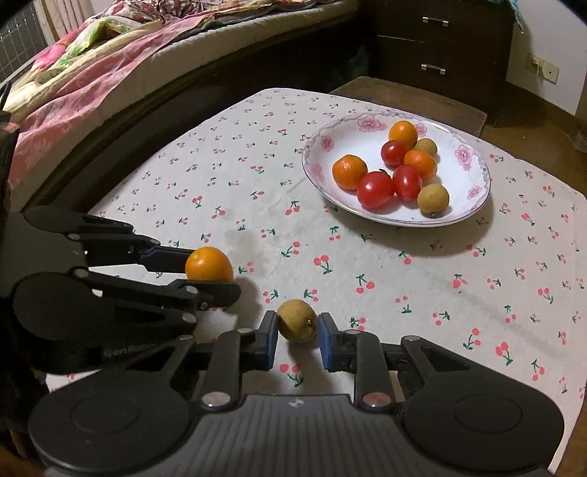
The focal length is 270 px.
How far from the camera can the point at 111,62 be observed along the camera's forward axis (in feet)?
0.897

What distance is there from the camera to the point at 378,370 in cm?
7.1

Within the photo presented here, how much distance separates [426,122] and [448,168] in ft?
0.221

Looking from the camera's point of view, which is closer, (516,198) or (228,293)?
(228,293)

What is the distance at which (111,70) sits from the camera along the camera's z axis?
0.279 meters

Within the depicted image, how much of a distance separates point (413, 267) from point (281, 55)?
0.610 meters

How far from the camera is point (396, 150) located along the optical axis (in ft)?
0.813

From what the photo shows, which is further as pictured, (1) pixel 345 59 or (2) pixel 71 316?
(1) pixel 345 59

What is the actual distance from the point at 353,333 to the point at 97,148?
1.399 ft

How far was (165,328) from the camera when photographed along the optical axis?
0.104 m

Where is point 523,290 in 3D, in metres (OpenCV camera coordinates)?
(0.191, 0.029, 0.169)

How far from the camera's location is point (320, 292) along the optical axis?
204 mm

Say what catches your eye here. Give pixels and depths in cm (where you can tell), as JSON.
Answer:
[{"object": "dark drawer chest", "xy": [436, 44], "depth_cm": 64.8}, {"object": "small tan longan-like fruit", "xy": [296, 320], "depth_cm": 13.9}, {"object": "bed", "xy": [91, 73]}]

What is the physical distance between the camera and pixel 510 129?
74.0 cm

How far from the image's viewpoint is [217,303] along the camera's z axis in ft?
0.554

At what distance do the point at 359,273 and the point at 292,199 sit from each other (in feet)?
0.335

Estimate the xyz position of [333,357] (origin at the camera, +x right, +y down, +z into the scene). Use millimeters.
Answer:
(14, 39, 98)

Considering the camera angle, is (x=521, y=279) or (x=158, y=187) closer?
(x=521, y=279)
